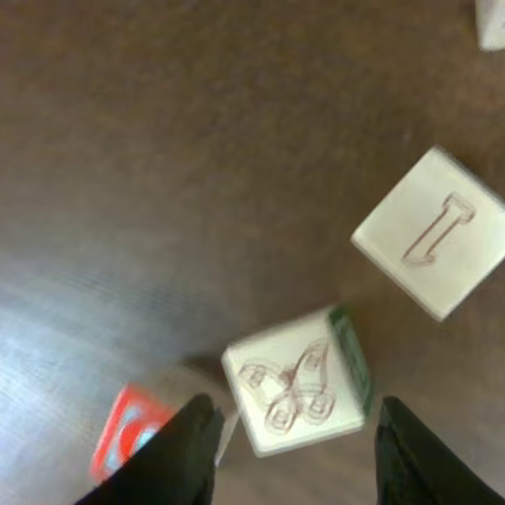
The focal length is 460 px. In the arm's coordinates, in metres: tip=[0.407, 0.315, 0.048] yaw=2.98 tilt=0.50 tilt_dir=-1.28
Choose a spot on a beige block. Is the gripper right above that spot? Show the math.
Beige block: at (442, 230)
Going straight down, the gripper lands at: (314, 387)
Error right in the picture ≈ 0.032 m
Error up in the picture ≈ 0.041 m
Picture right, in the arm's axes = (cos(yaw), sin(yaw)) = (cos(2.98), sin(2.98)) = (-0.987, 0.161)
Picture up, in the arm's axes = (-sin(yaw), cos(yaw)) = (-0.161, -0.987)
Move = error right × picture right + error up × picture up = 0.032 × (-0.987, 0.161) + 0.041 × (-0.161, -0.987) = (-0.038, -0.035) m
Target = tip + move = (0.407, 0.315) + (-0.038, -0.035) = (0.369, 0.280) m
Length of the move = √((-0.038)² + (-0.035)²) = 0.052 m
Lined up (within 0.02 m)? 0.052 ≥ 0.02, so no
